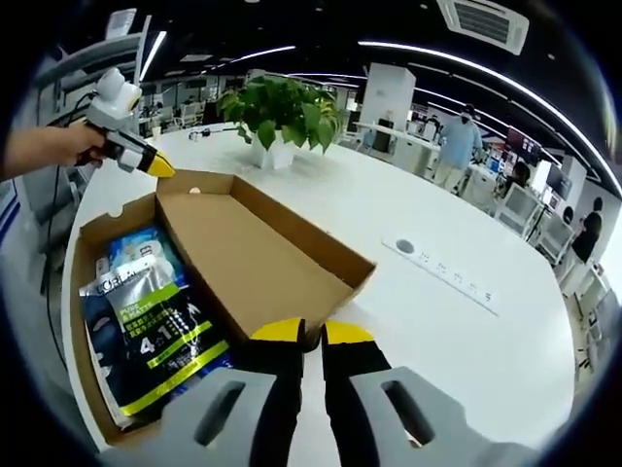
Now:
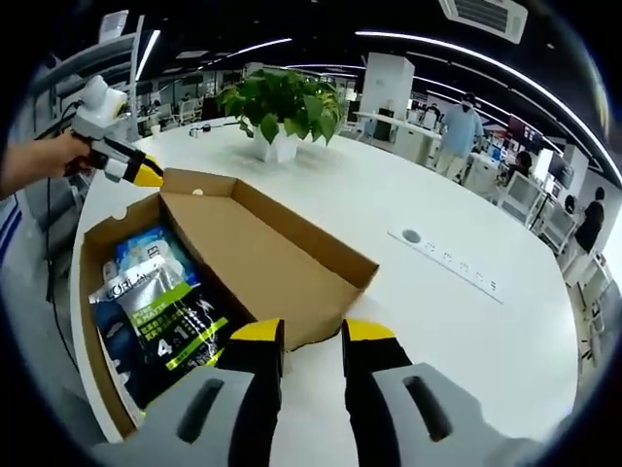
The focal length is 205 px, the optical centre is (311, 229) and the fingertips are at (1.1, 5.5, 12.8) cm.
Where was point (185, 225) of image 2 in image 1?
[177, 226]
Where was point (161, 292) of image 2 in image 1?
[150, 291]
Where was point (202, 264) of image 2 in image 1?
[191, 266]
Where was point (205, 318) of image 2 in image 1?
[190, 320]
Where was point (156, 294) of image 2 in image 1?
[145, 292]
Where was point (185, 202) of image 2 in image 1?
[180, 202]
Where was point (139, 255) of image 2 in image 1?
[132, 253]
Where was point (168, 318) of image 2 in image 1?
[154, 317]
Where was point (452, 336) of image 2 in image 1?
[444, 346]
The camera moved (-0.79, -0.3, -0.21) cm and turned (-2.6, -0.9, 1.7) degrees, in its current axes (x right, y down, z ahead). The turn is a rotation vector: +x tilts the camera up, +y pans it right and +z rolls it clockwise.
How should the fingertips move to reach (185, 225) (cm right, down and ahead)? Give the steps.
In image 1: (177, 226)
Lens distortion: too large to triangulate
Depth by eye ≈ 20.9 cm
Right of the camera ≈ -15.0 cm
Down from the camera ≈ -0.5 cm
Offset = (right, down, depth) − fingertips = (-15.0, -0.5, 20.9) − (1.1, 5.5, 12.8) = (-16.1, -6.0, 8.1) cm
Between the fingers? no
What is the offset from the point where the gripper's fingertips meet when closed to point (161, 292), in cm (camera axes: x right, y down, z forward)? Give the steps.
In image 1: (150, 291)
Lens distortion: too large to triangulate
Depth by eye ≈ 15.8 cm
Right of the camera ≈ -15.1 cm
Down from the camera ≈ 6.3 cm
Offset = (right, down, depth) − fingertips = (-15.1, 6.3, 15.8) − (1.1, 5.5, 12.8) = (-16.2, 0.8, 3.0) cm
Between the fingers? no
